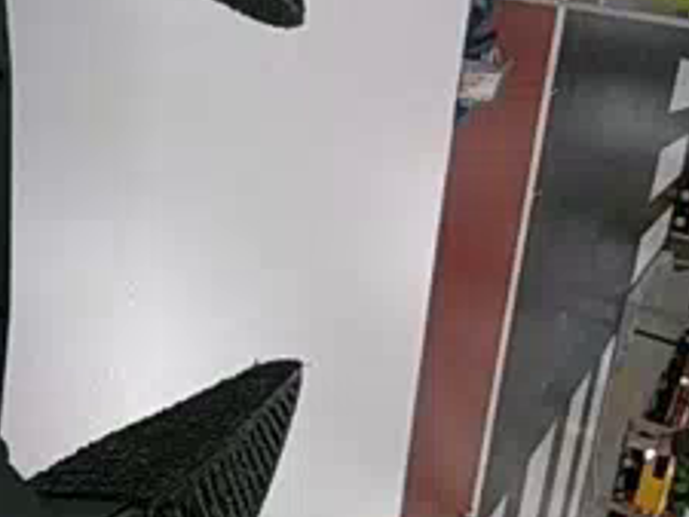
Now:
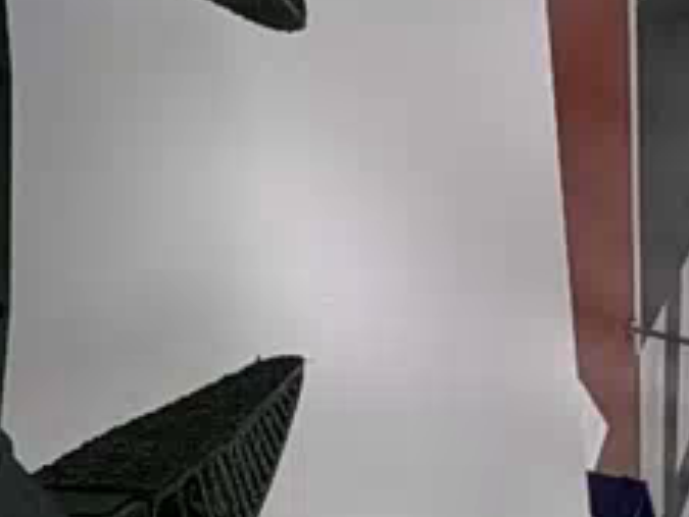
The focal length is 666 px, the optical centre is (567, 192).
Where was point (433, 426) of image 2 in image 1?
out of view
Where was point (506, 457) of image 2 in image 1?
out of view
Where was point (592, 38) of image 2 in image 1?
[485, 218]
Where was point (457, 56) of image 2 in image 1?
[342, 296]
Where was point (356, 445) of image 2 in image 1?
out of view
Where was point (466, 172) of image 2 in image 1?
[325, 397]
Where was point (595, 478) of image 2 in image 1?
out of view
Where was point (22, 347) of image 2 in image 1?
out of view
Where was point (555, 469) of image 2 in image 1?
out of view
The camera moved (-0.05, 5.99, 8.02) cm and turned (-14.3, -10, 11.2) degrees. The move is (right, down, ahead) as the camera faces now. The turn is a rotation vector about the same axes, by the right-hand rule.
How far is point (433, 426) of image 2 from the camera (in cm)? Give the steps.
Same point in image 1: out of view, so can't triangulate
Depth ≈ 45.5 cm
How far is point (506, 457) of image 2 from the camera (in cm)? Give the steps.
Same point in image 1: out of view, so can't triangulate
Depth ≈ 57.4 cm
